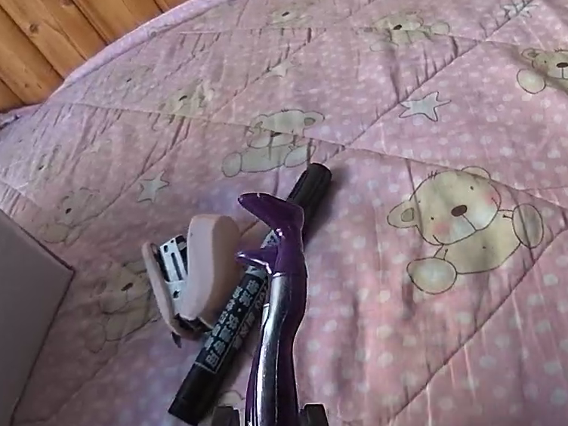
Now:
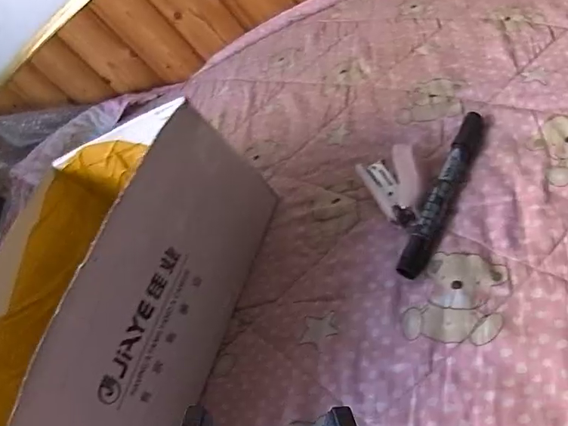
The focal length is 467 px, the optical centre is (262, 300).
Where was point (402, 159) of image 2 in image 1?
[197, 243]
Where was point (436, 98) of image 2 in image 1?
[278, 138]
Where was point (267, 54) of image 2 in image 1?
[118, 74]
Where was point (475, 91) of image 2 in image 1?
[332, 129]
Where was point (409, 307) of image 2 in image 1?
out of view
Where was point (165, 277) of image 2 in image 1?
out of view
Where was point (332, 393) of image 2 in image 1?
out of view
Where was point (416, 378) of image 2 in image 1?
out of view
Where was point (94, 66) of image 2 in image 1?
out of view
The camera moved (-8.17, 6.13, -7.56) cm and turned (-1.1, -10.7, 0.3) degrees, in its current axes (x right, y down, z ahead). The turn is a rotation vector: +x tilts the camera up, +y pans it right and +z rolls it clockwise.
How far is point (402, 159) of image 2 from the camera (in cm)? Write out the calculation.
Same point in image 1: (197, 243)
Lens distortion: too large to triangulate
Depth ≈ 28.9 cm
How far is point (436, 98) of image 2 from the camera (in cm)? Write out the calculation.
Same point in image 1: (278, 138)
Lens distortion: too large to triangulate
Depth ≈ 33.1 cm
